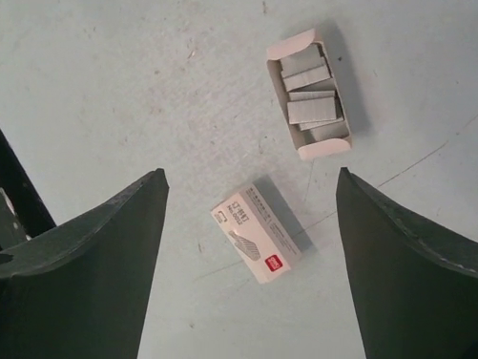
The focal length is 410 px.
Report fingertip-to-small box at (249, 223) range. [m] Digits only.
0.098
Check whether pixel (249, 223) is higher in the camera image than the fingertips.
no
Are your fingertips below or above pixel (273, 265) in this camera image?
above
